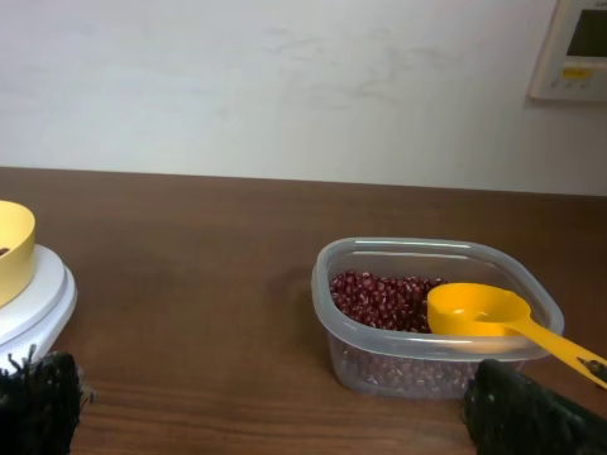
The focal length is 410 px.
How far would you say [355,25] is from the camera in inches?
20.71

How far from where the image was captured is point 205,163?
24.10 inches

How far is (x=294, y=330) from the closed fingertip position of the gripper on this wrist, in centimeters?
25.9

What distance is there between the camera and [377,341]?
24.7 cm

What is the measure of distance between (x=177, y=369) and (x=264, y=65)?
408 millimetres

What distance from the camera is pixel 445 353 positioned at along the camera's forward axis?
0.246m

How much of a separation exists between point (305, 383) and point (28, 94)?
554mm

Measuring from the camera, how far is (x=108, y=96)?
0.558 meters

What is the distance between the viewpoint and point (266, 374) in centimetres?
30.5

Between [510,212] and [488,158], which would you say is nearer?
[510,212]

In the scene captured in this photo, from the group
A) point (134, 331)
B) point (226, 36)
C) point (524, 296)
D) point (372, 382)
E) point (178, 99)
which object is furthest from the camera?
point (178, 99)

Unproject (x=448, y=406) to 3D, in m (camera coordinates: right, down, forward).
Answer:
(0.101, 0.126, 0.294)

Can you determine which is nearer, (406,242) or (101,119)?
(406,242)

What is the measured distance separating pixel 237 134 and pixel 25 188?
0.303 metres

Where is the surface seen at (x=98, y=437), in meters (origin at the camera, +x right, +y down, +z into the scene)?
(-0.130, 0.133, 0.250)

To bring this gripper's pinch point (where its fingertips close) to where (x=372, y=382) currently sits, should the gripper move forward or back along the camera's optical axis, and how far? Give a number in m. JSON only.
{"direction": "forward", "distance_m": 0.190}

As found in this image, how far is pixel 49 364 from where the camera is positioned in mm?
81

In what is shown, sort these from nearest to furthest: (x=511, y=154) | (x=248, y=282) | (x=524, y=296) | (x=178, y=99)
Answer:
(x=524, y=296)
(x=248, y=282)
(x=178, y=99)
(x=511, y=154)

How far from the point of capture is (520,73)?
56.0cm

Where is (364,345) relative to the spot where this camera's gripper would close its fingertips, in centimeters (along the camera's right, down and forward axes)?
(4.2, 3.6, 15.4)

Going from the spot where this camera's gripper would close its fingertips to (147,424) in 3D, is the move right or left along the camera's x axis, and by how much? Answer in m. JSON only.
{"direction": "left", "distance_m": 0.096}

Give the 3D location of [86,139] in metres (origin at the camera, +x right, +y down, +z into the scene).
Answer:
(-0.322, -0.131, 0.588)

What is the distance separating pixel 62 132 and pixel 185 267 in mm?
340

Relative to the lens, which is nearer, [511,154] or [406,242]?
[406,242]

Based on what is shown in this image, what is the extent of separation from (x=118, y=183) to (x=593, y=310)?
585 millimetres

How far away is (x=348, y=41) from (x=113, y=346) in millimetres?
452

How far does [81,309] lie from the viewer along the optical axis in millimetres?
347
